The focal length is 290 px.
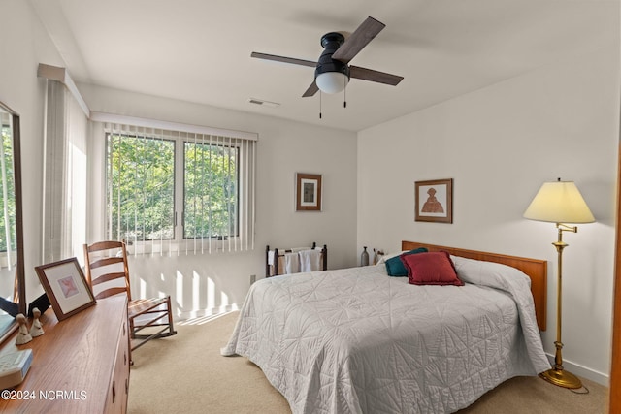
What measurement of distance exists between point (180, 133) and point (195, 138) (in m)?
0.16

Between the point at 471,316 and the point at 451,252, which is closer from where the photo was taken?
the point at 471,316

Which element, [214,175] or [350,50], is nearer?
[350,50]

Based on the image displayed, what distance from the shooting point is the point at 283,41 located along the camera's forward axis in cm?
217

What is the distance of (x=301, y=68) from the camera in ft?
8.39

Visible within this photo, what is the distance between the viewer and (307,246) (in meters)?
4.27

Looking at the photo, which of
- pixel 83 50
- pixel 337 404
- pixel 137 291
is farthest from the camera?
pixel 137 291

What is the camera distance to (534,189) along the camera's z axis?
262 centimetres

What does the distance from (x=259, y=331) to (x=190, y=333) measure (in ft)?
3.88

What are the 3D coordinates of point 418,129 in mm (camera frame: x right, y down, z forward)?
(1360, -976, 3680)

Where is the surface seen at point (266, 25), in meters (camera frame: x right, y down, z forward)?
(-0.30, -1.24, 2.00)

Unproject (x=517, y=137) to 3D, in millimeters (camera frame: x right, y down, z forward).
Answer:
(1938, -654, 2738)

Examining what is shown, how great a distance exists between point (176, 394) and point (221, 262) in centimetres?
170

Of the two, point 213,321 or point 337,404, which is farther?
point 213,321

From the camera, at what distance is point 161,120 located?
3250 millimetres

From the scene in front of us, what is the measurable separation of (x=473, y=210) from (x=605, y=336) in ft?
4.54

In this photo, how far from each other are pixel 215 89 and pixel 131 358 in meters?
2.64

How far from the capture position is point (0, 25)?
140 cm

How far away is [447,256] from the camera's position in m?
2.85

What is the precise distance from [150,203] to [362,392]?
285 centimetres

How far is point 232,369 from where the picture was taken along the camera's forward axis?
7.89ft

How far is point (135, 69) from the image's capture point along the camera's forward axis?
265 cm

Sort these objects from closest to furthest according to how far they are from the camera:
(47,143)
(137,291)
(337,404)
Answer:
(337,404) < (47,143) < (137,291)
